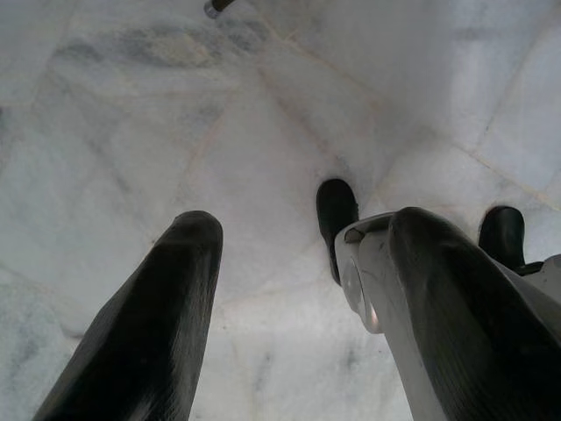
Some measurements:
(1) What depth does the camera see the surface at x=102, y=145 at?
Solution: Roughly 64.3 centimeters from the viewpoint.
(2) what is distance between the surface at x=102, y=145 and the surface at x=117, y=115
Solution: About 6.0 centimeters.
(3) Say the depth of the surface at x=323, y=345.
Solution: Approximately 65.7 centimeters.
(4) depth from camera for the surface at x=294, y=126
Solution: It's roughly 62.1 centimeters from the lens.
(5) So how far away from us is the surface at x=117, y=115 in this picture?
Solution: Roughly 63.5 centimeters.
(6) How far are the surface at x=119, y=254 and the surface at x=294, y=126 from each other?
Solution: It comes to 40.1 centimeters.
